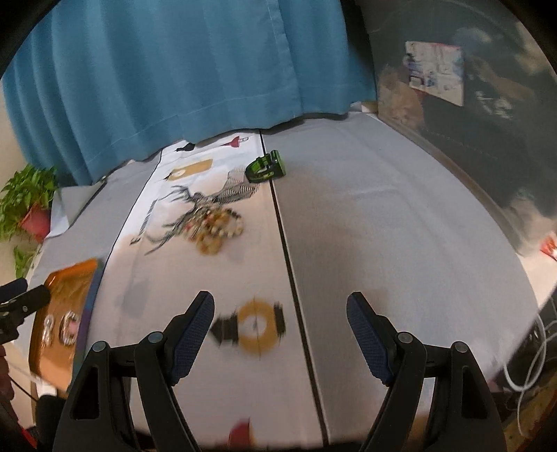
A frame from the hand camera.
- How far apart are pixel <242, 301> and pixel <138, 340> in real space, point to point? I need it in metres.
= 0.141
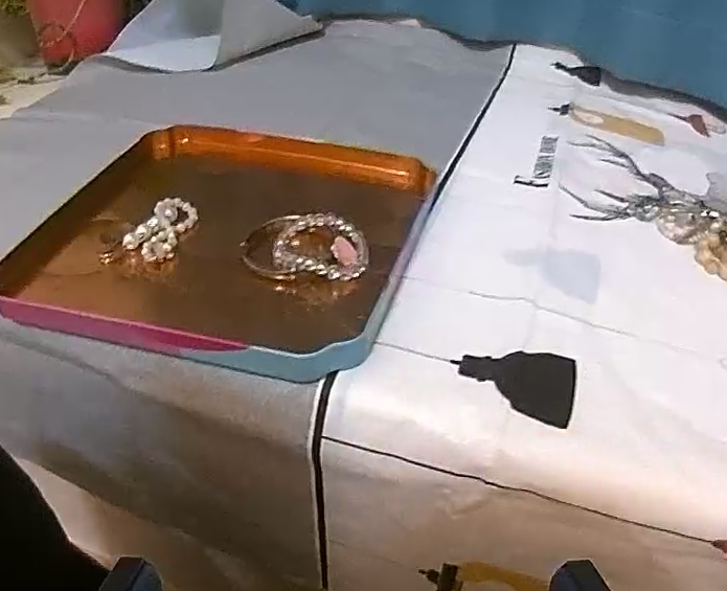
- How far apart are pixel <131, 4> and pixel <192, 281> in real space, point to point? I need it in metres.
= 0.587
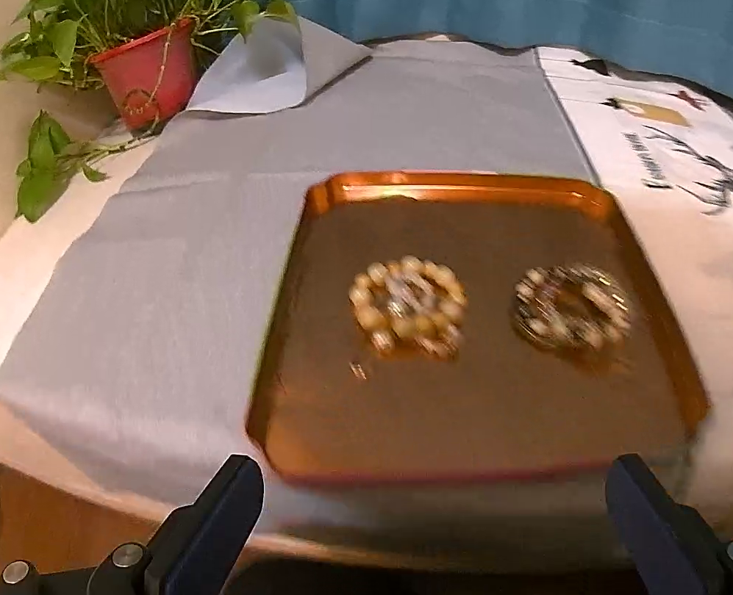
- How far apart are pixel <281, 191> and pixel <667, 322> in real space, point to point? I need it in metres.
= 0.327
